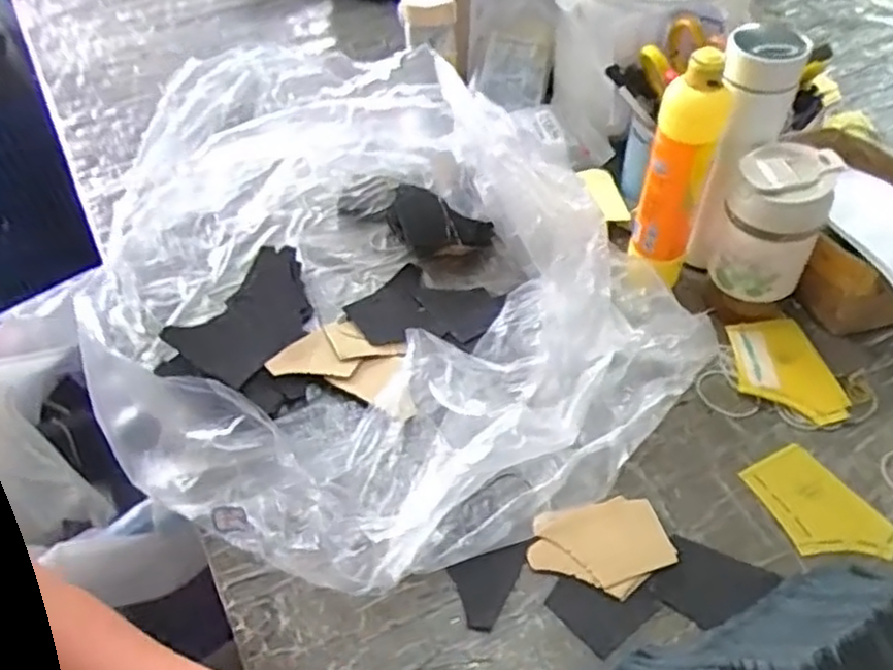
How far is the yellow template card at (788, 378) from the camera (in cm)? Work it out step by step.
Opposite edges: (746, 322), (818, 426)
Physical size ~ 11.4 cm
Size in the image = sqrt((818 - 746)**2 + (426 - 322)**2) = 126 px
Focal length ~ 720 px
Distance = focal length * physical size / size in the image = 720 * 11.4 / 126 = 65.1 cm
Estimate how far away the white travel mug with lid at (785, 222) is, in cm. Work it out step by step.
Opposite edges: (798, 143), (744, 302)
Physical size ~ 14.9 cm
Size in the image = sqrt((798 - 744)**2 + (302 - 143)**2) = 168 px
Distance = focal length * physical size / size in the image = 720 * 14.9 / 168 = 63.9 cm
